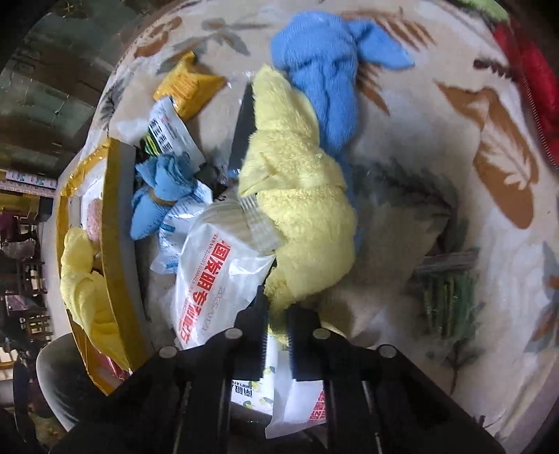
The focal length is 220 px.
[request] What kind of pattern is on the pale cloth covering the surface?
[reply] Brown and grey leaves
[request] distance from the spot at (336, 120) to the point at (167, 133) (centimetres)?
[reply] ~13.7 centimetres.
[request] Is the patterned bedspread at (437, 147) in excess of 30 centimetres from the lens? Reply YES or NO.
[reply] NO.
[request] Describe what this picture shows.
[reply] A dark gripper reaches over a cluttered surface with yellow and blue cloths, several packets and a yellow-edged box on a leaf-patterned covering.
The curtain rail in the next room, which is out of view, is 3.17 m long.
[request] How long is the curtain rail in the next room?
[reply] The curtain rail in the next room is 3.17 m long.
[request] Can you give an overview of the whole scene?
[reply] The camera looks down on a pale, leaf-patterned cloth with bundled yellow and blue cloths and assorted packets lying on it. A yellow-edged box holding another yellow cloth is on the left, and a dark, ridged gripper comes in from the bottom. Something red is at the upper right edge, and darker clutter is visible on the far left.
